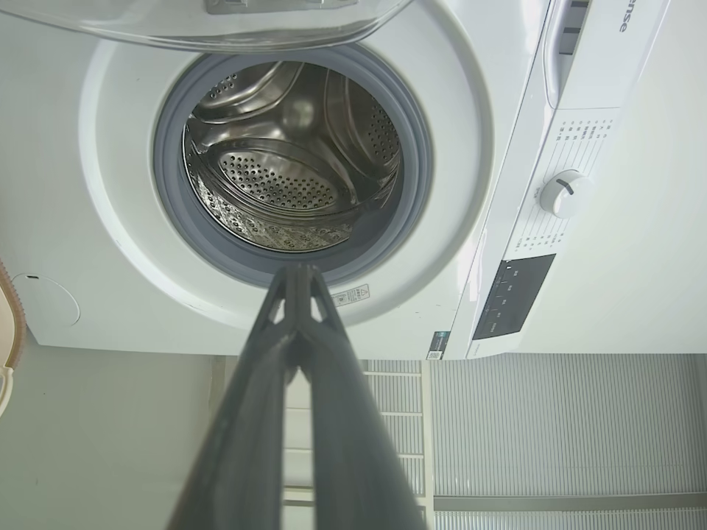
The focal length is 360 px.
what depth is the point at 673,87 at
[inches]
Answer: Close to 17.2 inches.
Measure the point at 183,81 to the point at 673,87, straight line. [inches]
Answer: 21.9 inches
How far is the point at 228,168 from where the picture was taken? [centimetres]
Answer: Maybe 79.8 centimetres.
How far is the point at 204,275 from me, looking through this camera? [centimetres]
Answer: 51.4 centimetres or so.
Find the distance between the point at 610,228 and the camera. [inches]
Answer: It's 21.6 inches away.
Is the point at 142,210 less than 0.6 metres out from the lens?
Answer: yep
